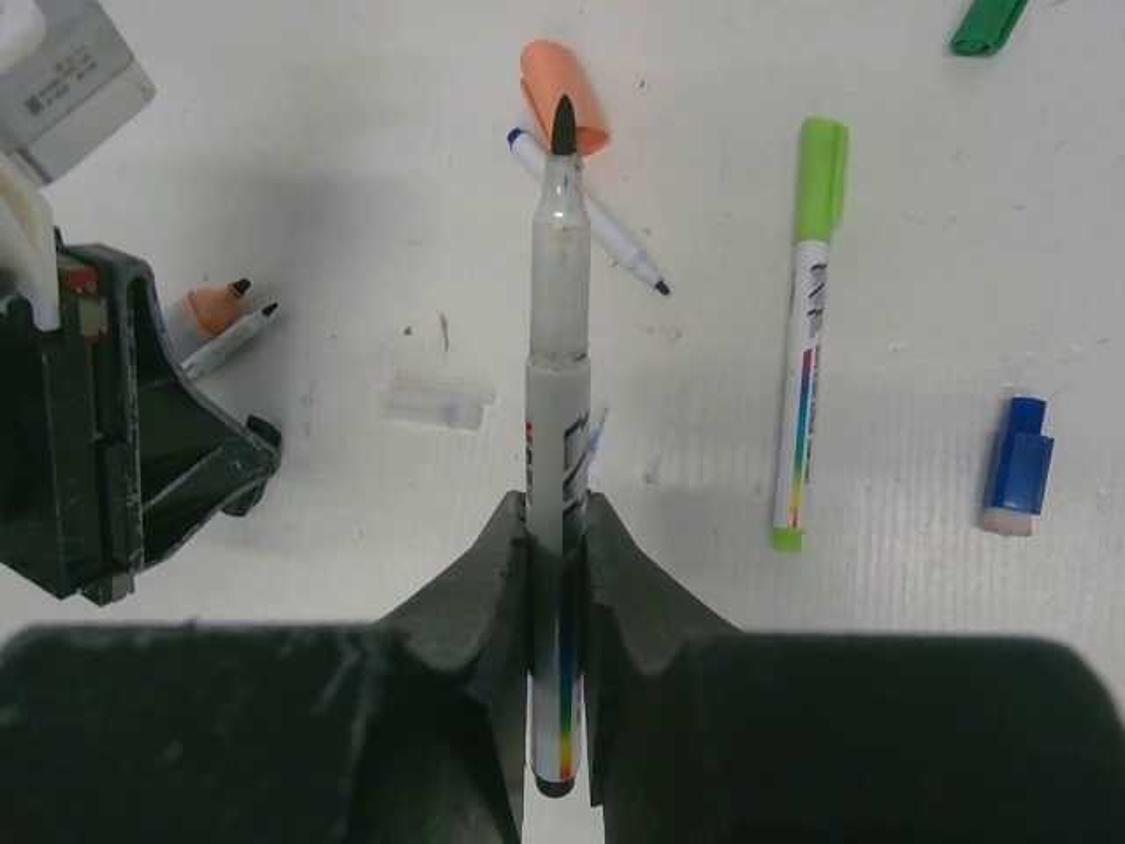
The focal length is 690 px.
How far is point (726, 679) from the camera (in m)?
0.04
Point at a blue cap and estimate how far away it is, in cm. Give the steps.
Position in the image: (1022, 461)
Edges: (1012, 508), (1034, 400)
Span in pixels = sqrt((1034 - 1012)**2 + (508 - 400)**2) = 110 px
Real span ~ 3.2 cm
Depth = focal length * real span / span in pixels = 690 * 3.2 / 110 = 20.1 cm
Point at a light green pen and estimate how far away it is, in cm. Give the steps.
Position in the image: (821, 136)
Edges: (794, 552), (826, 120)
Span in pixels = sqrt((826 - 794)**2 + (552 - 120)**2) = 433 px
Real span ~ 13.8 cm
Depth = focal length * real span / span in pixels = 690 * 13.8 / 433 = 22.0 cm
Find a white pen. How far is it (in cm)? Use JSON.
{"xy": [559, 232], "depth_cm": 9.1}
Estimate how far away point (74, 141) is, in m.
0.16
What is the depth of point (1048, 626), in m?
0.20
